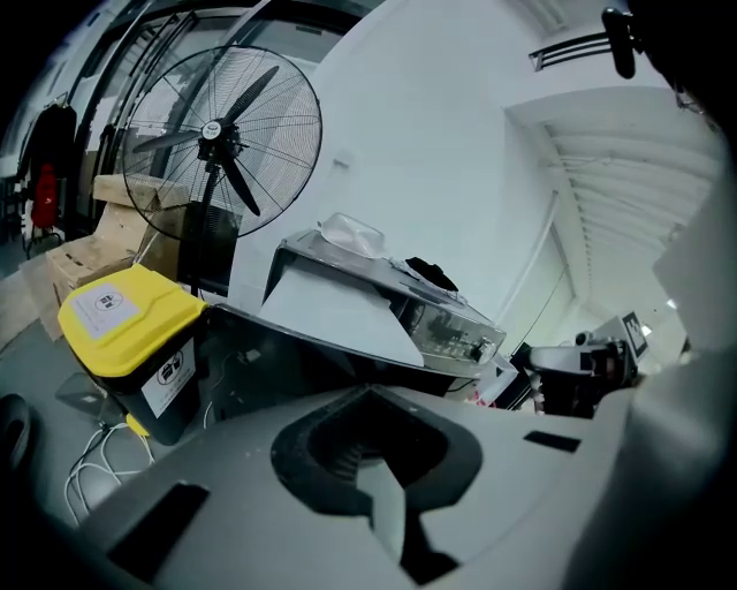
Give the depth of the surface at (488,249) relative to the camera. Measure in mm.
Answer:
Estimated at 1228 mm.
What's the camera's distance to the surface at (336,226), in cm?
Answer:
43.1 cm or so.
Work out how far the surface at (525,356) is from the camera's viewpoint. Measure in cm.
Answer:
Around 149.5 cm.
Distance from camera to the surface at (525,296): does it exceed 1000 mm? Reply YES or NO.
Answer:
YES
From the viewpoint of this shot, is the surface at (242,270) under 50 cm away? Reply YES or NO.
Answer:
NO
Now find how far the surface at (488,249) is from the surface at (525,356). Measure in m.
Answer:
1.349 m or so.
